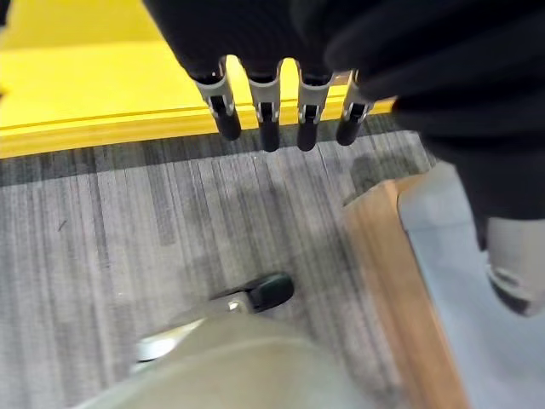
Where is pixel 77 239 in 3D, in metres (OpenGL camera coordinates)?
(-0.416, -0.040, -0.549)

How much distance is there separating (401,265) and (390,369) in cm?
22.3

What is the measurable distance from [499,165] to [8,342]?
2.437ft

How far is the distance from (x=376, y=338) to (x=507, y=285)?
47.9 cm

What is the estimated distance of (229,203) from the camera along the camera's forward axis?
0.616m

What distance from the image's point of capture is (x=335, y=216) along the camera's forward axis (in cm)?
64.3

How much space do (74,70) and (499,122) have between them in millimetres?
574

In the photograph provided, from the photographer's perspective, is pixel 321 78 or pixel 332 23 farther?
pixel 321 78

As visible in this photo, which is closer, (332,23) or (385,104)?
(332,23)

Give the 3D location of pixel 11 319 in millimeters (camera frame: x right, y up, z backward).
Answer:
(-507, -187, -498)

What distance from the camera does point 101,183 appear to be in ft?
1.923

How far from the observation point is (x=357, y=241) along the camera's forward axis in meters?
0.630

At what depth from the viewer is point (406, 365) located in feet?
1.830

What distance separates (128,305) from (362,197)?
543mm

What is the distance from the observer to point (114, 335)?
20.21 inches

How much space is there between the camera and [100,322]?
51.6cm

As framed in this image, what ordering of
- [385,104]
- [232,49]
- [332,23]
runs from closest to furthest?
[332,23]
[232,49]
[385,104]

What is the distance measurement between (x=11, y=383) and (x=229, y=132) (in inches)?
25.52

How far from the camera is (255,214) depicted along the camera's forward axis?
61.7cm

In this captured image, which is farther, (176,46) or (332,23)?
(176,46)

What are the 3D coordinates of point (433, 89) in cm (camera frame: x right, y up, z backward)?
(4.2, 3.5, -7.2)

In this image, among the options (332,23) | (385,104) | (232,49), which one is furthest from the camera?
(385,104)

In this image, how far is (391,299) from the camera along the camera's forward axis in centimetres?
58.5
